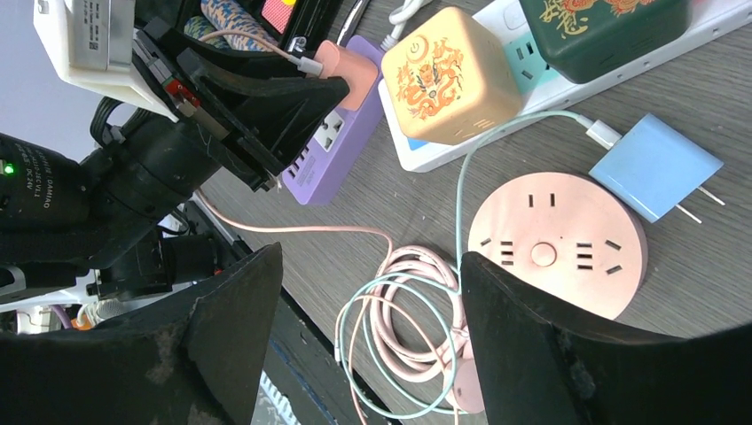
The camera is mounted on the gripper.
Seen from the camera, does reaching the purple power strip at (314, 176) from its right put the hand between the plug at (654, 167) and the purple power strip at (314, 176)?
[1] no [2] yes
=> [2]
When painting this scene from back to front, would the plug be painted after the purple power strip at (314, 176)?
[1] no [2] yes
=> [2]
If the camera were focused on the white power strip at (727, 19), would switching to the purple power strip at (314, 176) mean focusing nearer?
[1] no [2] yes
=> [1]
To keep the plug from colliding with the purple power strip at (314, 176), which sideways direction in the image should it not be moved, left or right?
[1] right [2] left
=> [2]
